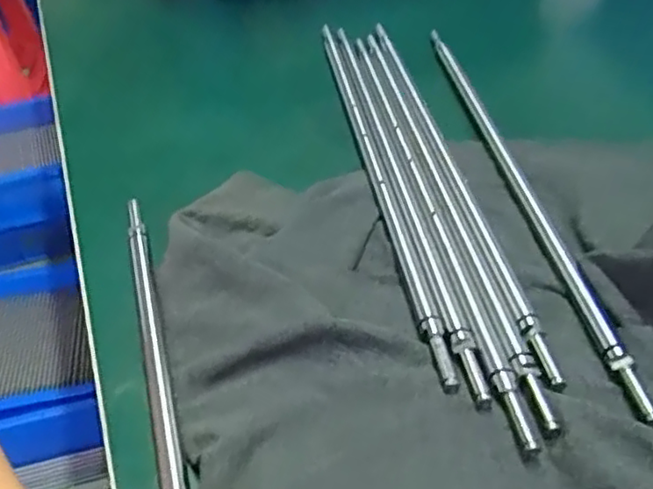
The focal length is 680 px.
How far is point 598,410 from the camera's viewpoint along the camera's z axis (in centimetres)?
20.1

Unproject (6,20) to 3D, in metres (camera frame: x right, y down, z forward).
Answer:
(-0.656, -0.460, 1.388)

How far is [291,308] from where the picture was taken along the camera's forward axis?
0.742ft

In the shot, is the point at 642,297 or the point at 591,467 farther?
the point at 642,297

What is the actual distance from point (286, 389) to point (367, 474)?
0.038 metres

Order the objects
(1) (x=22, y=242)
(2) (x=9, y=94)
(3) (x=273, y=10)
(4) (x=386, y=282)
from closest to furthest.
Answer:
(4) (x=386, y=282) → (3) (x=273, y=10) → (1) (x=22, y=242) → (2) (x=9, y=94)

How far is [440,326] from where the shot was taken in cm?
22.8

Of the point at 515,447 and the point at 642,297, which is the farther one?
the point at 642,297

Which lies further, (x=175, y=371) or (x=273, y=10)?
(x=273, y=10)

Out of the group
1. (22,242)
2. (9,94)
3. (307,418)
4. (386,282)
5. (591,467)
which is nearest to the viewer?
(591,467)

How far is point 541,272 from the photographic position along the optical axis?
0.827 feet

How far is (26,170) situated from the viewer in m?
1.269

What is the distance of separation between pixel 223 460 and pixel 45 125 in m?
1.252

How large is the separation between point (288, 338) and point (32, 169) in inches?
46.94

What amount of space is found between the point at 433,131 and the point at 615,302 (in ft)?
0.392

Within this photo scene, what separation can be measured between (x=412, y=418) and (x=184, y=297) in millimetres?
91

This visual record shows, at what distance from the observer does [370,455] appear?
0.651 ft

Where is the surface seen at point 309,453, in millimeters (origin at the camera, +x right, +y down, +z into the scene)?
(-5, 62, 199)

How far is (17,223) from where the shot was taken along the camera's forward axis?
4.095ft

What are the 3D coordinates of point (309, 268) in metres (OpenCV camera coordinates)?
(-0.006, 0.009, 0.243)

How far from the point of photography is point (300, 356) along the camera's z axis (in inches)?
8.70

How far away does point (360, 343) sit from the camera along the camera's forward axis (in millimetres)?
222
